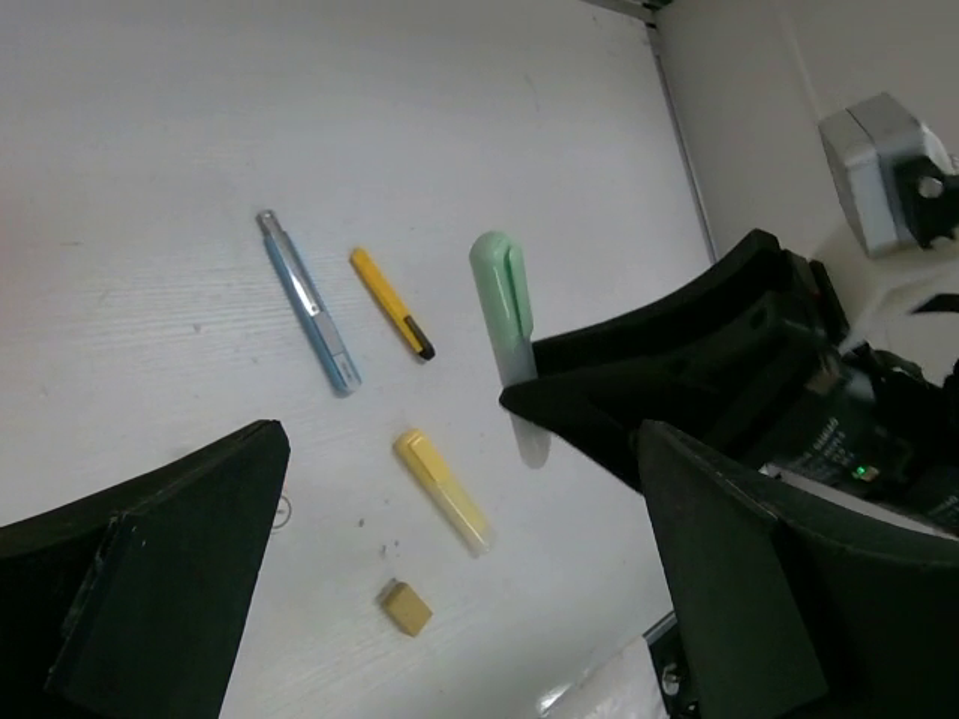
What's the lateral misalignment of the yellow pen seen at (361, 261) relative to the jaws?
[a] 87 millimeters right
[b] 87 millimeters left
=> [b]
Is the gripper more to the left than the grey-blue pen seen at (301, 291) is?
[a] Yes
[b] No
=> [b]
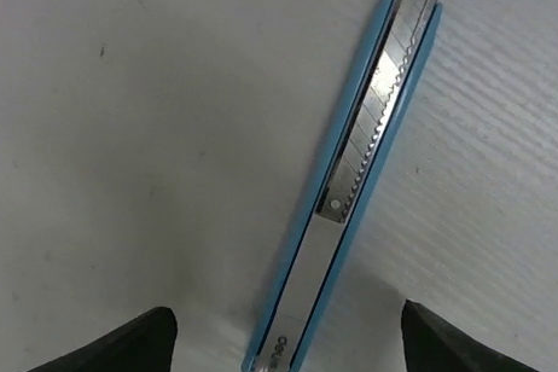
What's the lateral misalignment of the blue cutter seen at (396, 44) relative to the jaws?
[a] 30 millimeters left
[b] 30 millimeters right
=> [b]
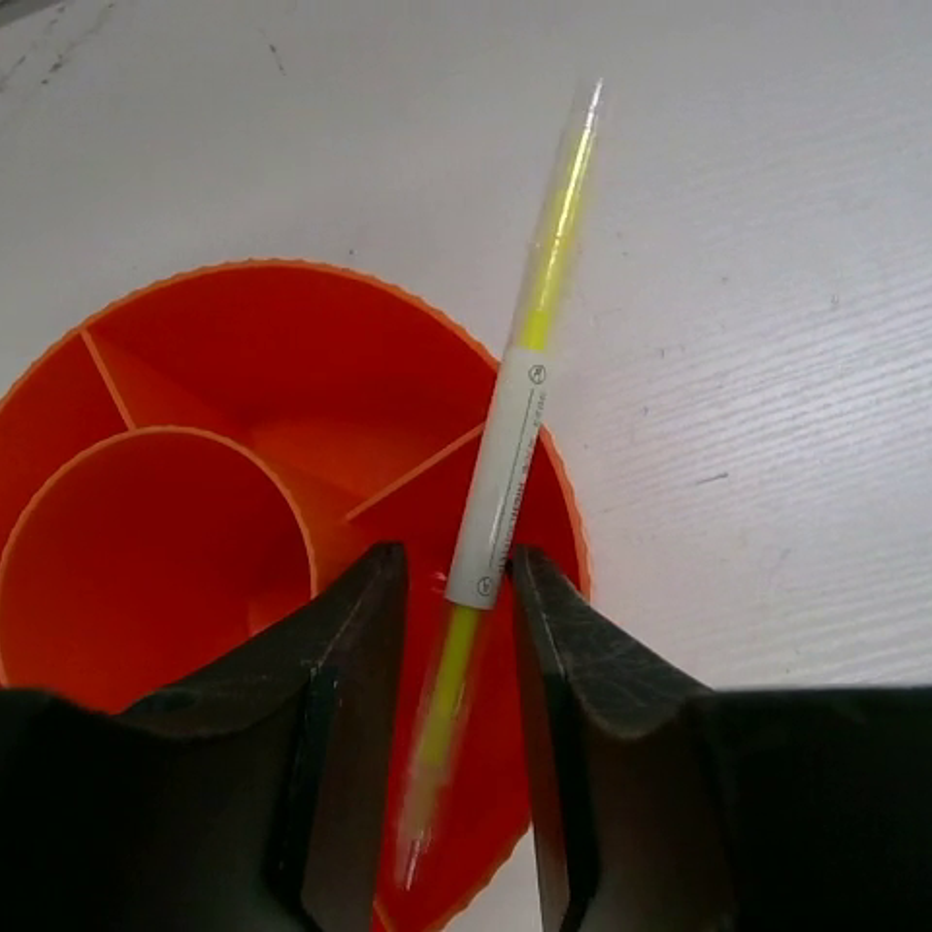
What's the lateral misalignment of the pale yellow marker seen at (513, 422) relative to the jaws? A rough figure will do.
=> 11 millimeters right
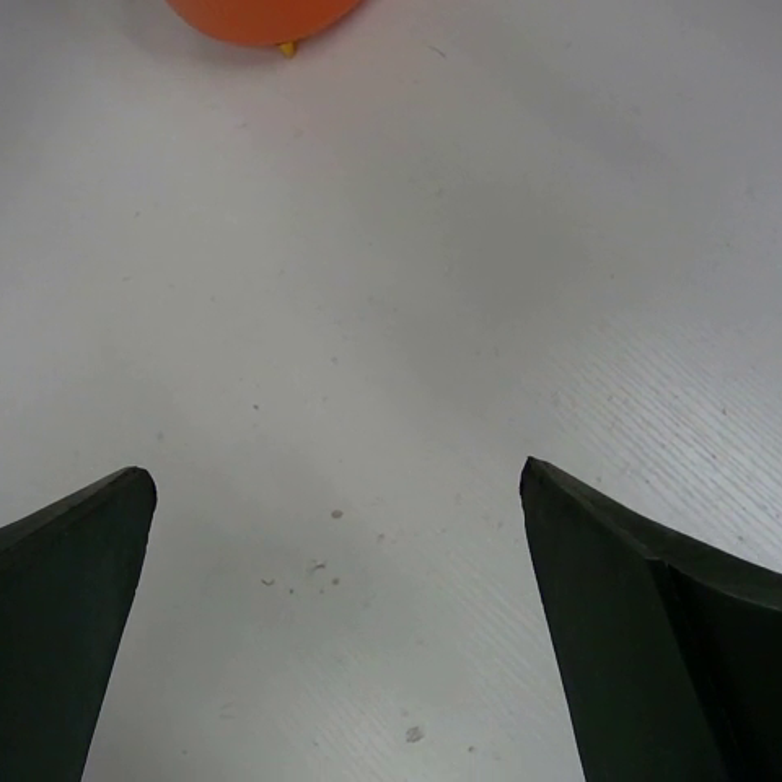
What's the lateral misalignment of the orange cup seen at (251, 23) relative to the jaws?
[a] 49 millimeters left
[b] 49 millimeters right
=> [a]
